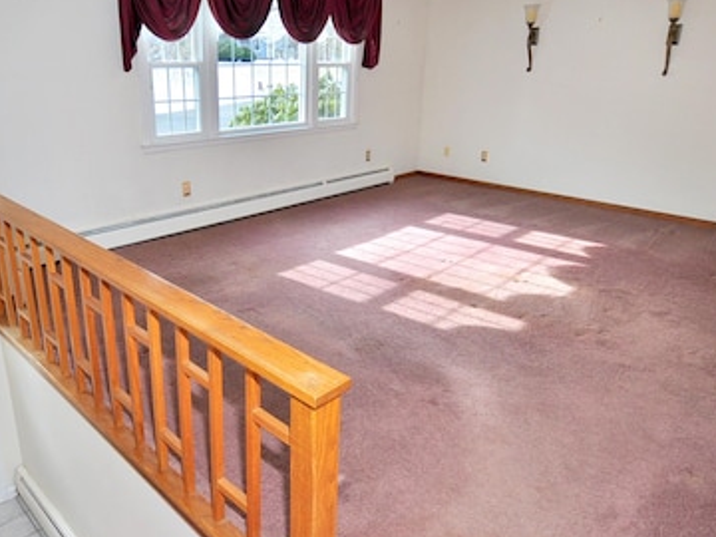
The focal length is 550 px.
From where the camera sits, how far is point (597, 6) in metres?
5.18

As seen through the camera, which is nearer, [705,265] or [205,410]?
[205,410]

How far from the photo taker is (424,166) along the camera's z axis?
6.82 meters

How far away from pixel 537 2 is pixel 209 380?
5.38 m

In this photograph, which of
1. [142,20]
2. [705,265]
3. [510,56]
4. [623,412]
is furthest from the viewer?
[510,56]

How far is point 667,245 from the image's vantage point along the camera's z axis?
465 cm

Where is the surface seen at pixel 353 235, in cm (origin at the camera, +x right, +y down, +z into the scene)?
(-6, -29, 459)

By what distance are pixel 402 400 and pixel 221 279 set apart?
164 centimetres

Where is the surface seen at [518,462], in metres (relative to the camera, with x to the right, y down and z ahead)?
(0.58, 0.71, 2.20)

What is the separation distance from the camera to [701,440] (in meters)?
2.39

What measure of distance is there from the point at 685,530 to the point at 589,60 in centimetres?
456

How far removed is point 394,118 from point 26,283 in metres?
4.64

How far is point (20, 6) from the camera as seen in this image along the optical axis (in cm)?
307

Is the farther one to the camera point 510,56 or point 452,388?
point 510,56

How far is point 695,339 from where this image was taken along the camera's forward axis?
3.19 m

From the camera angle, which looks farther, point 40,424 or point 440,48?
point 440,48

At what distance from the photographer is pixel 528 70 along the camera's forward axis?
5.73 meters

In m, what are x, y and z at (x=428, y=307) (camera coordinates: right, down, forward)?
(0.40, 0.21, 3.37)

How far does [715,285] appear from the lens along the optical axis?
3927 mm

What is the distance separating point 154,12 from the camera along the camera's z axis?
360cm

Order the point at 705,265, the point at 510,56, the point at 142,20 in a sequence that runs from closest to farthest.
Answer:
the point at 142,20 → the point at 705,265 → the point at 510,56

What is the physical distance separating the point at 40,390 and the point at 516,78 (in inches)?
206

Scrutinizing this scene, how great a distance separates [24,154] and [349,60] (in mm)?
3311
